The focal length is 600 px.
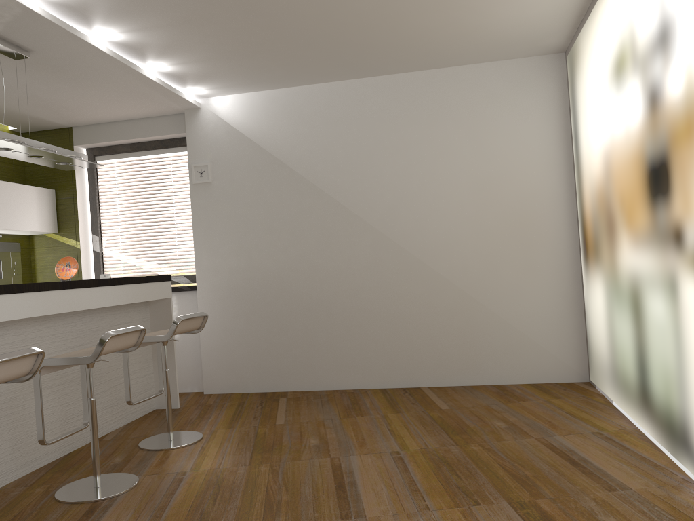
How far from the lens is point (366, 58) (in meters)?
4.82

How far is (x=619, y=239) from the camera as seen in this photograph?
370 cm

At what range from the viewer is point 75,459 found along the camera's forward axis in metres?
3.81

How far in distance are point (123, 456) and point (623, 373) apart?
10.5 feet

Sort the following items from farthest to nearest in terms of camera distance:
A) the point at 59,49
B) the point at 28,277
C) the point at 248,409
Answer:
the point at 28,277, the point at 248,409, the point at 59,49

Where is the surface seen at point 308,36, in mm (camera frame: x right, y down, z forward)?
(-278, -1594, 4291)

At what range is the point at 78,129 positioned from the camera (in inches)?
235

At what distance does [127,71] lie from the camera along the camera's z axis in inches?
177

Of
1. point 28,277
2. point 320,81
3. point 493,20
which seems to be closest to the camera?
point 493,20

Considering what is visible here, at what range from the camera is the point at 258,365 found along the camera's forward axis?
5518 millimetres

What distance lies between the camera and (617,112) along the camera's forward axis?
11.6 feet

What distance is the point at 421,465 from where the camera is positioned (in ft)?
10.7

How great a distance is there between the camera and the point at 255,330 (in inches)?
217

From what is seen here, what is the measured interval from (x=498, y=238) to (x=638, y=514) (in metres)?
2.92

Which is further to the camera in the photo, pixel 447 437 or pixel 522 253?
pixel 522 253

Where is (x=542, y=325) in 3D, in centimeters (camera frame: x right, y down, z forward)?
(165, 55, 506)

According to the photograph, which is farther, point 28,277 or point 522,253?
point 28,277

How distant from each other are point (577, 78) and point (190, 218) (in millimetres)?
3714

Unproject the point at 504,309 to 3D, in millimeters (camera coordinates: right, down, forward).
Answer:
(1342, 419, 5119)

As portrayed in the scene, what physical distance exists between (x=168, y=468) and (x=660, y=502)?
2567 millimetres

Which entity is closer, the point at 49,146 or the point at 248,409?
the point at 49,146

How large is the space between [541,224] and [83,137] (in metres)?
4.44

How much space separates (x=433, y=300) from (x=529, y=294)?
0.81m
